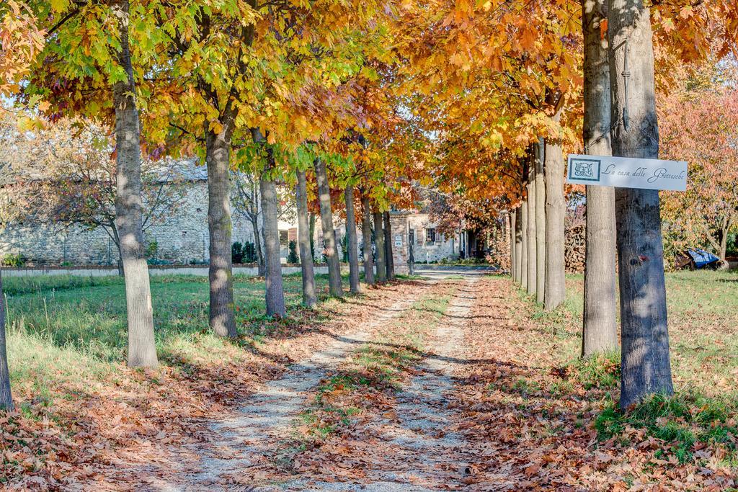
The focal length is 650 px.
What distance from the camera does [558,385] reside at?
775 centimetres

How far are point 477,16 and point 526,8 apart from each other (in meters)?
0.73

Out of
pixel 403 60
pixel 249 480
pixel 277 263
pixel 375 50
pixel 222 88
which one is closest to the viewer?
pixel 249 480

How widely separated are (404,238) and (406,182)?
103 ft

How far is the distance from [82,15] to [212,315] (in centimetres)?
548

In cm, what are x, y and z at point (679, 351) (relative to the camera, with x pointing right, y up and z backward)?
(449, -153, -940)

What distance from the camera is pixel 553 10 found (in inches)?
376

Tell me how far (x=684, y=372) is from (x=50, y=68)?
9.75 m

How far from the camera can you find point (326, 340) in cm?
1302

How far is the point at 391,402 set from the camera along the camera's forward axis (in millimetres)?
8023

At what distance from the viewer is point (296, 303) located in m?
18.1

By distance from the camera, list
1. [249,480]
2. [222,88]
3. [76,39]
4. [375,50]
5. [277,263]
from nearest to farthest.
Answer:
[249,480] → [76,39] → [222,88] → [375,50] → [277,263]

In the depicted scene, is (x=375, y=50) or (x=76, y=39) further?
(x=375, y=50)

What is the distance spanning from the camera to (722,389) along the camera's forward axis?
6535 millimetres

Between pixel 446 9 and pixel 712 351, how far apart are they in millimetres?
6721

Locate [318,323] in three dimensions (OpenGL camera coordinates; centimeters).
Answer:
(-116, -179, -1512)

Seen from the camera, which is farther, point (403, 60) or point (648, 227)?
point (403, 60)

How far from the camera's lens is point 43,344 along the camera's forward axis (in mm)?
9656

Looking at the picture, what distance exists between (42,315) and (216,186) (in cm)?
533

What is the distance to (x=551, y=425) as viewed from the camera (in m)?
6.34

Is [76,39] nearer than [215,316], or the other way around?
[76,39]

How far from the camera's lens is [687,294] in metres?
19.0

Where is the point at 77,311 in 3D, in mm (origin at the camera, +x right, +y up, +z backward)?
(-6741, -1517, -15062)
